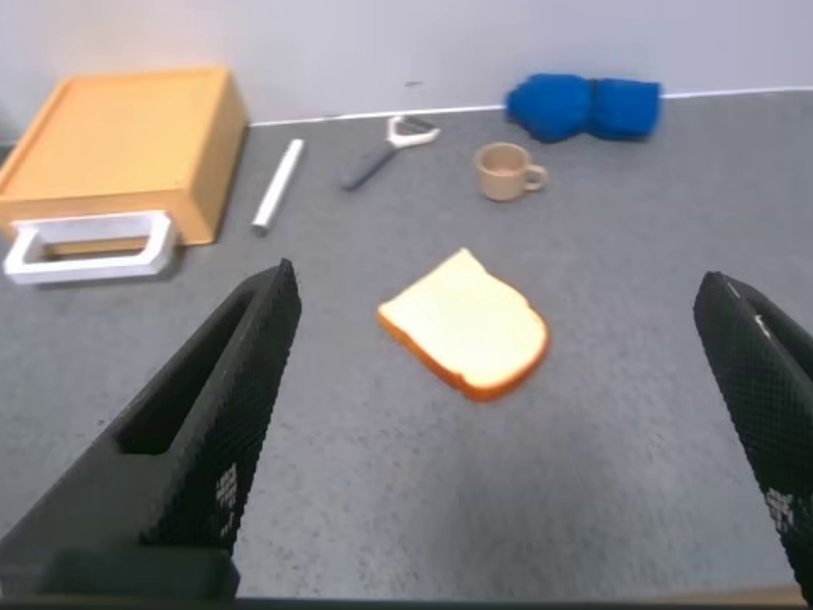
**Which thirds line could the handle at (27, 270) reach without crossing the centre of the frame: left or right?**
left

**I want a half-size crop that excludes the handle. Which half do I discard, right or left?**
left

